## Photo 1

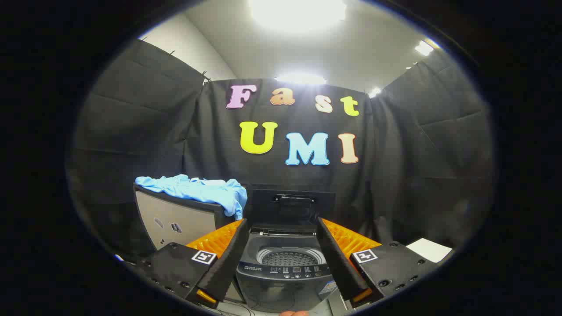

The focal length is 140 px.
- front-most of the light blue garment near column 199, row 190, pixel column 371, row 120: The light blue garment near column 199, row 190.
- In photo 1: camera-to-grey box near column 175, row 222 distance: 31.5cm.
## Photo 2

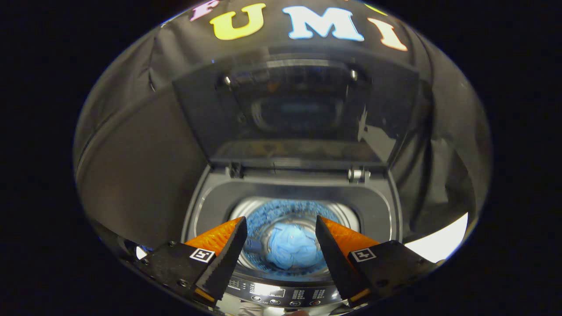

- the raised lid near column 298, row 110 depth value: 18.5cm.
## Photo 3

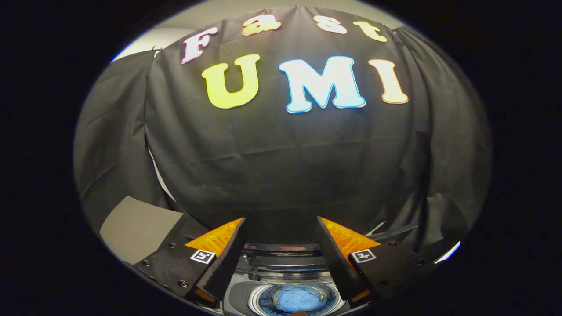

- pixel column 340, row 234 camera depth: 9.9cm.
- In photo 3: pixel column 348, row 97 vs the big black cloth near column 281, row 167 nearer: Pixel column 348, row 97.
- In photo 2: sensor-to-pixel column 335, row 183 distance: 23.1cm.
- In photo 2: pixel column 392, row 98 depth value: 13.3cm.
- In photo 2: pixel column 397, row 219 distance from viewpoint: 15.1cm.
